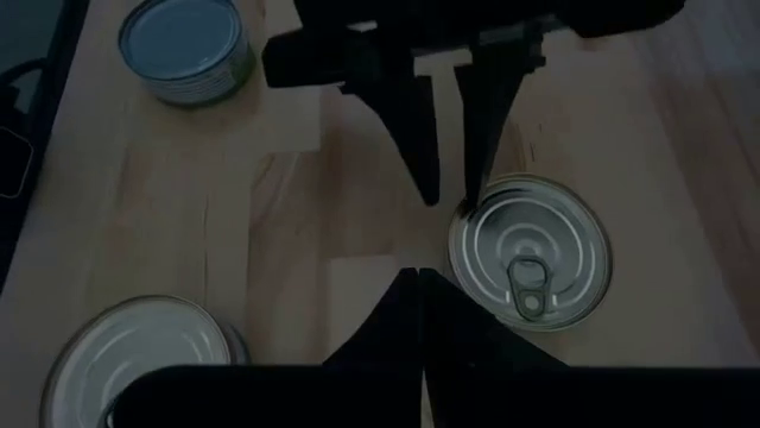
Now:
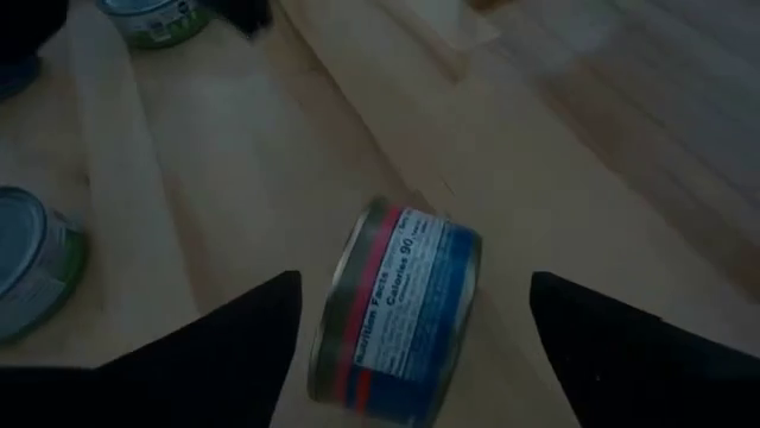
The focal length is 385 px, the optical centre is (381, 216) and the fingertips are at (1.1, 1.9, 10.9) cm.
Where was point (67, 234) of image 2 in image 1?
[247, 48]
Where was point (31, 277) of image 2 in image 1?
[221, 67]
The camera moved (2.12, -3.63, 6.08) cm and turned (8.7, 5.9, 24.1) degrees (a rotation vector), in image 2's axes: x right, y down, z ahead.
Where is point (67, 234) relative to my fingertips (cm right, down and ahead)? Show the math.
In image 1: (247, 48)
Lens distortion: small
With the camera's turn undone = (247, 48) rotated by (-8.7, -5.9, -24.1) degrees = (162, 182)
Parallax in x = 162 - 67 = 95 px
Pixels from centre = 162 - 381 = -219 px
Depth = (focal length * move right - pixels from centre * move ahead) / parallax = (385 * 2.12 - (-219) * 6.08) / 95 = (816.2 - (-1331.52)) / 95 = 2147.72 / 95 = 22.6 cm
Right of the camera ~ -18.8 cm
Down from the camera ~ 1.1 cm
Offset = (right, down, depth) - fingertips = (-18.8, 1.1, 22.6) - (1.1, 1.9, 10.9) = (-19.9, -0.8, 11.7) cm
Between the fingers? no
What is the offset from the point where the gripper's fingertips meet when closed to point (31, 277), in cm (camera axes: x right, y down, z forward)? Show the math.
In image 1: (221, 67)
Lens distortion: small
With the camera's turn undone = (221, 67) rotated by (-8.7, -5.9, -24.1) degrees = (143, 210)
Parallax in x = 143 - 31 = 112 px
Pixels from centre = 143 - 381 = -238 px
Depth = (focal length * move right - pixels from centre * move ahead) / parallax = (385 * 2.12 - (-238) * 6.08) / 112 = (816.2 - (-1447.04)) / 112 = 2263.24 / 112 = 20.2 cm
Right of the camera ~ -18.7 cm
Down from the camera ~ 3.3 cm
Offset = (right, down, depth) - fingertips = (-18.7, 3.3, 20.2) - (1.1, 1.9, 10.9) = (-19.8, 1.4, 9.3) cm
Between the fingers? no
